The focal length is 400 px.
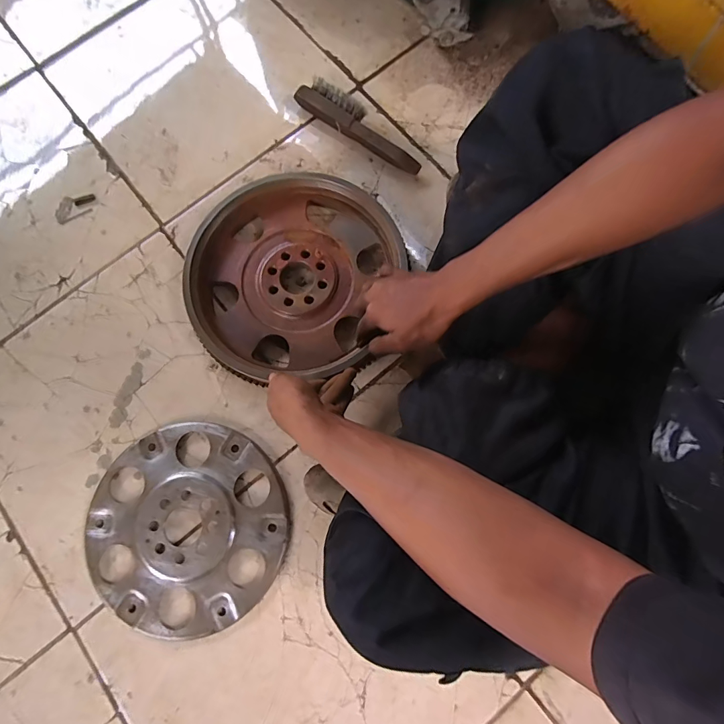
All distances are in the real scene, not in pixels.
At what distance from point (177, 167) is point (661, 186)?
65.8 cm

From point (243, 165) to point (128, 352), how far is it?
1.147ft

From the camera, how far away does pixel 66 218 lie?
62.5 centimetres

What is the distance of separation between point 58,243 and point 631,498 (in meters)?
0.83

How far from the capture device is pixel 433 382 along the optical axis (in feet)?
1.42

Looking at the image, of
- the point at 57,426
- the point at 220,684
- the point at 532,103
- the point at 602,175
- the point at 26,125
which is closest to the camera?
the point at 602,175

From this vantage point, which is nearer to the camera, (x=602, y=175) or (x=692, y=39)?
(x=602, y=175)

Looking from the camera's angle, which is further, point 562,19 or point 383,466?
point 562,19

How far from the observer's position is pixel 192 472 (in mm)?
536

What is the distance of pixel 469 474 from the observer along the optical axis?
0.31m

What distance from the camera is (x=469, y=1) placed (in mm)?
644

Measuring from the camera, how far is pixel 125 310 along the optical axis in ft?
1.96

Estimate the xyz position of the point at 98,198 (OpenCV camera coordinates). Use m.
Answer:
(-0.421, -0.262, 0.632)

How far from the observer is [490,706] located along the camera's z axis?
0.48 metres

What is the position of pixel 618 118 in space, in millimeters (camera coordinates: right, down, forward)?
(241, -229, 371)

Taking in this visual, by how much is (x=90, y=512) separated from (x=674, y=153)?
734 millimetres

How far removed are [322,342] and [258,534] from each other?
10.64 inches

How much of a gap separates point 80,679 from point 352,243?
2.236 feet

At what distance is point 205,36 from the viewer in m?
0.68

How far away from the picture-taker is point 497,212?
43.5 centimetres

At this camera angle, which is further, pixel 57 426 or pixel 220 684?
pixel 57 426

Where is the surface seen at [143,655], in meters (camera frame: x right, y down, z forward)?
(-0.275, 0.371, 0.498)

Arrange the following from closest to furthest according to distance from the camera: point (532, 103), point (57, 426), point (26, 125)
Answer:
point (532, 103)
point (57, 426)
point (26, 125)
